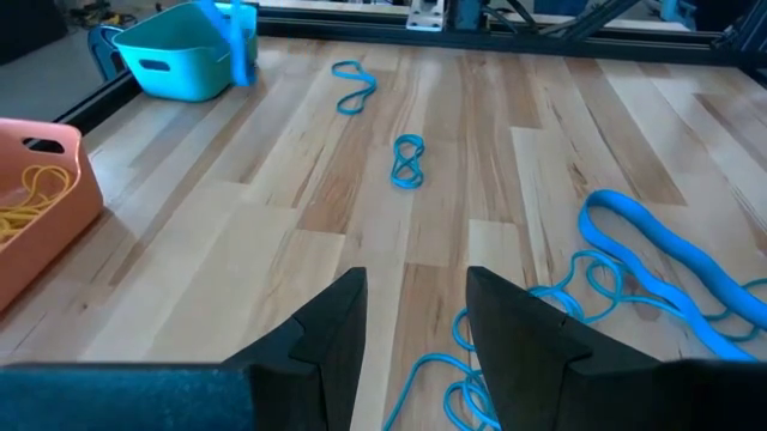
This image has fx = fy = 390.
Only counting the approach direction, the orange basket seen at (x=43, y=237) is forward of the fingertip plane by 123 millimeters.
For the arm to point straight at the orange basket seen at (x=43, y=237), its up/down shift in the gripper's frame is 37 millimeters down.
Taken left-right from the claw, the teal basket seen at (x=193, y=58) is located 199 millimeters left.
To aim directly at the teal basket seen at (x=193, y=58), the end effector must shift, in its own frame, up.
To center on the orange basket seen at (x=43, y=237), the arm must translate left.
